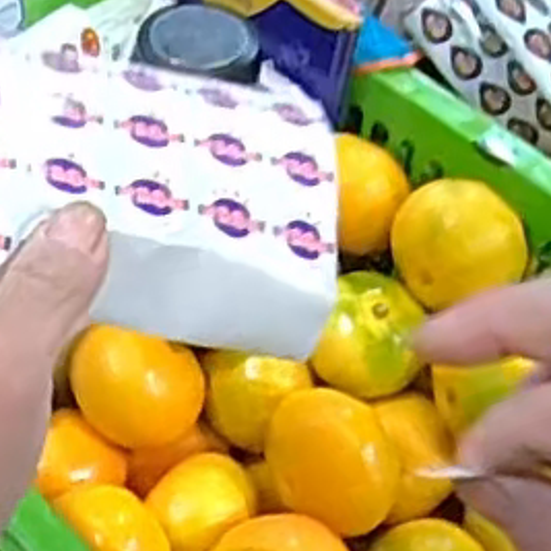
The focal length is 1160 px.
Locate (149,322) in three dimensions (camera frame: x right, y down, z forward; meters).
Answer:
(-0.034, 0.013, 0.316)

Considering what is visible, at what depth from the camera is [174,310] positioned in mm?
319

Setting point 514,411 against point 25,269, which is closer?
point 514,411

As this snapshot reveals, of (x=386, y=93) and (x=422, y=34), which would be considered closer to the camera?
(x=386, y=93)

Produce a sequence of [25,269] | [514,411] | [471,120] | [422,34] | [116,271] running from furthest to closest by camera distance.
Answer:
[422,34] > [471,120] > [116,271] > [25,269] > [514,411]

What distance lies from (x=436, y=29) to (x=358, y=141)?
11.8cm

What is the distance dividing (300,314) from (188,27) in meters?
0.305

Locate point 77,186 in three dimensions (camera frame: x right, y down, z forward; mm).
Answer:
(-53, -24, 305)

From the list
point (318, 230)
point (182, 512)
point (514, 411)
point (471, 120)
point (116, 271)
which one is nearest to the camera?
point (514, 411)

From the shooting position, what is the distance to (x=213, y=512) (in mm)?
557

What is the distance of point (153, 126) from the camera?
0.333 metres

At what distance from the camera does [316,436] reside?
55.2cm

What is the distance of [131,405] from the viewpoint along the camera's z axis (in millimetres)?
565

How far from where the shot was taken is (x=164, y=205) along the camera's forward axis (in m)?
0.319

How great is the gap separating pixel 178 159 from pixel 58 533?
175mm

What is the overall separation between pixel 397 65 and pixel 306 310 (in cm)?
33.0

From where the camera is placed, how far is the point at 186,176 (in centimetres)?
32.8

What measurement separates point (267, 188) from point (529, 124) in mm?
417

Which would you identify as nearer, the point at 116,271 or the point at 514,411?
the point at 514,411

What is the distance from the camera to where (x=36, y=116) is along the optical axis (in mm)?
315

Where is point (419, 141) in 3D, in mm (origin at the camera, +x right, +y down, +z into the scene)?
(78, -73, 634)

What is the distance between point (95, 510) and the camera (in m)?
0.524
